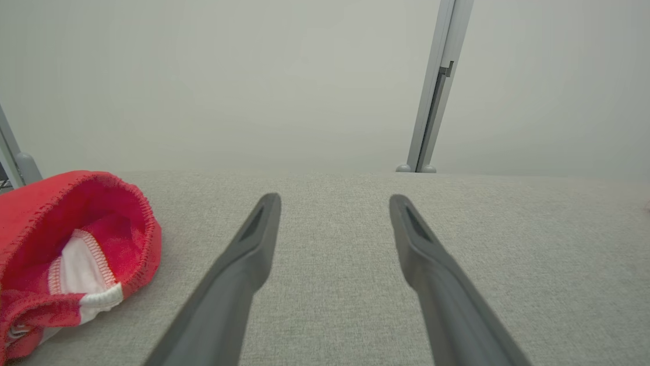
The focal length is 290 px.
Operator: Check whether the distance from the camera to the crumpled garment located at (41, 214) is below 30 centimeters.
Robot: Yes
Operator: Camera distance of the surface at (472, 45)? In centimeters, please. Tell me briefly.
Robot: The surface at (472, 45) is at a depth of 60.2 centimeters.
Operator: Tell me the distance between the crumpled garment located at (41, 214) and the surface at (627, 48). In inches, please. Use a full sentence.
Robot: The vector from the crumpled garment located at (41, 214) to the surface at (627, 48) has a length of 40.4 inches.
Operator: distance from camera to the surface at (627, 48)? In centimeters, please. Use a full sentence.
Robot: The camera is separated from the surface at (627, 48) by 58.9 centimeters.
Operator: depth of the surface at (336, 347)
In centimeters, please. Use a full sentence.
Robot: The range from the camera to the surface at (336, 347) is 19.3 centimeters.
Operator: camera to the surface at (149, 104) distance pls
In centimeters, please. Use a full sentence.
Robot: The camera sees the surface at (149, 104) at a depth of 66.7 centimeters.
